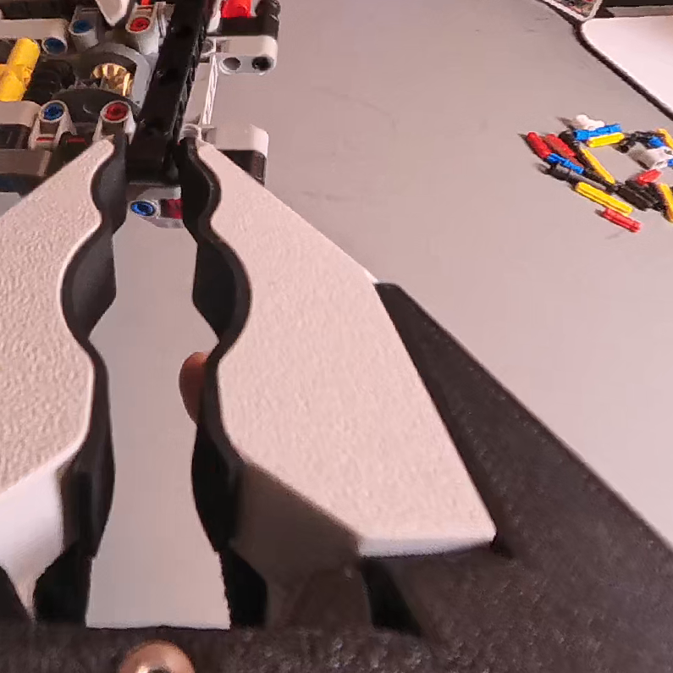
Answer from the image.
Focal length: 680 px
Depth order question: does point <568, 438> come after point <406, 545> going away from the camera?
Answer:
Yes.
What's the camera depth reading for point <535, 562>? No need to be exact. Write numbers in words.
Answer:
Seven centimetres.
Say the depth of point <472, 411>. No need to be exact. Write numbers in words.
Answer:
Eight centimetres.
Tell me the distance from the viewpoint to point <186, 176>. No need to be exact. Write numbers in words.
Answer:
Twelve centimetres.
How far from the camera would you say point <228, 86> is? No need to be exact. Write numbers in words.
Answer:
Thirty-one centimetres.
